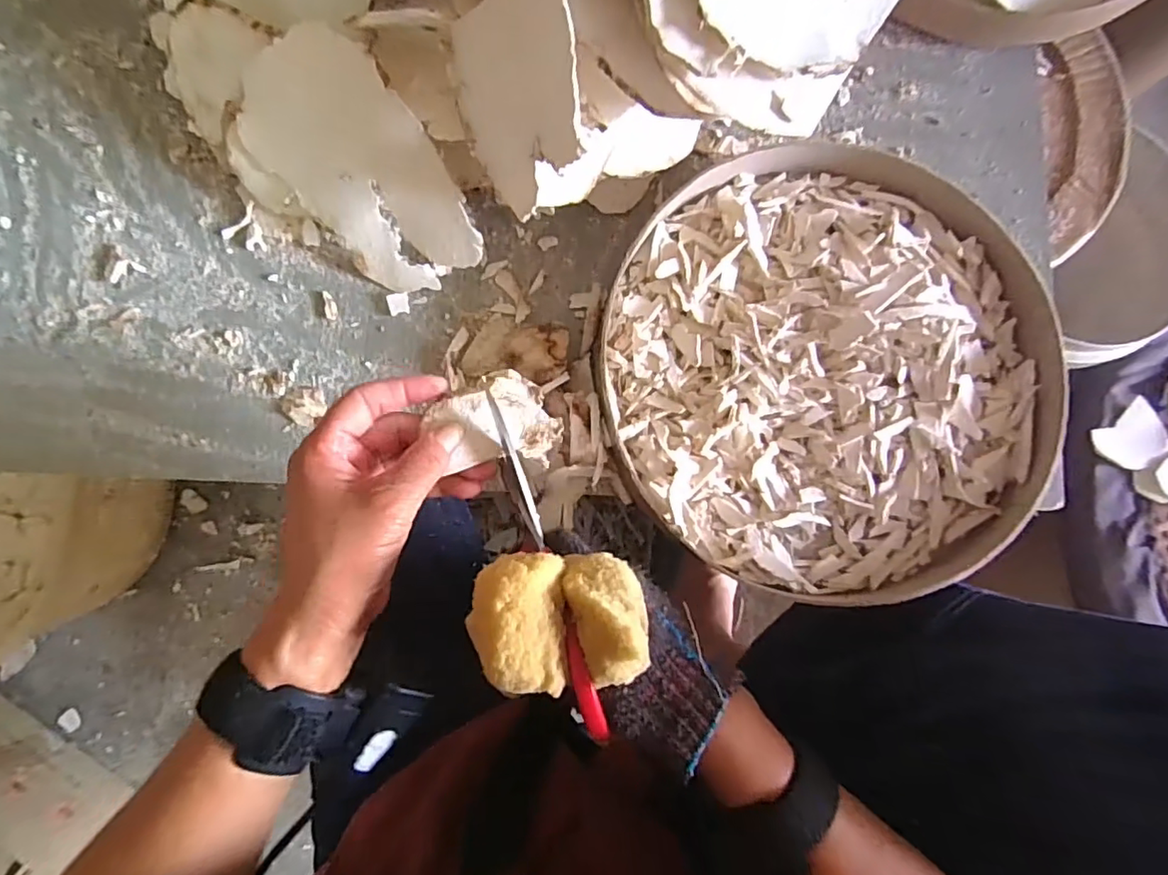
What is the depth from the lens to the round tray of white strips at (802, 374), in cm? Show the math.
Edge pixels: (597, 377), (1067, 377)
True span across the view ≈ 31.8 cm
Span in the image = 1067 - 597 = 470 px
Focal length ≈ 570 px
Distance from the camera = focal length · true span / span in the image = 570 · 31.8 / 470 = 38.6 cm
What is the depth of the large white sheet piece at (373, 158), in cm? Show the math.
Edge pixels: (259, 52), (438, 289)
True span across the view ≈ 19.0 cm
Span in the image = √((438 - 259)² + (289 - 52)²) = 297 px
Distance from the camera = focal length · true span / span in the image = 570 · 19.0 / 297 = 36.5 cm
